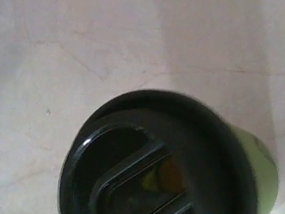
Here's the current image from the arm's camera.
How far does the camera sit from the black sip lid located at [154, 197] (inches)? approx. 5.7 in
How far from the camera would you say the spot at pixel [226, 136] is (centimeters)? approx. 14.1 cm
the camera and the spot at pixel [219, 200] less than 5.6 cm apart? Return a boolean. false
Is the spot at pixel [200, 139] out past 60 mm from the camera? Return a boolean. true
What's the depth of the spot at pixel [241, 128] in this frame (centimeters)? approx. 24.8 cm
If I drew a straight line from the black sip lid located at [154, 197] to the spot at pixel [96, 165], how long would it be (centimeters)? approx. 3.0 cm
